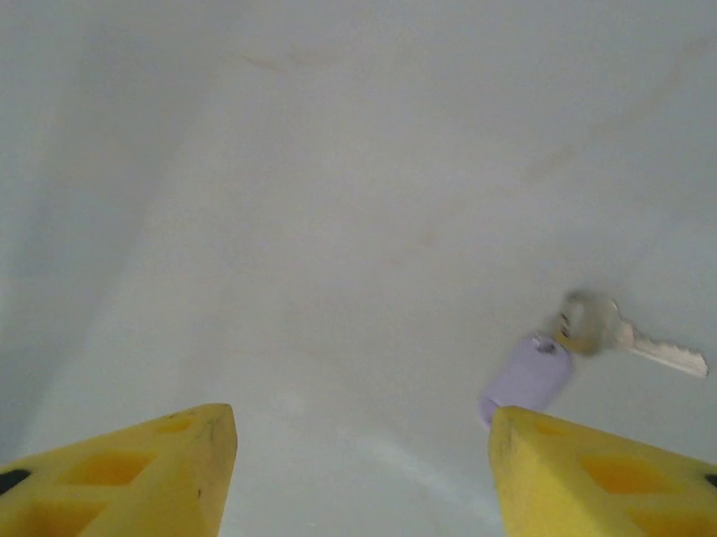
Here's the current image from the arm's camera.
Input: The loose silvery key at <633, 338> - right of the hand or not?
Output: yes
Input: How far to go forward till I'm level with the loose silvery key at <633, 338> in centimeters?
Output: 7.1 centimetres
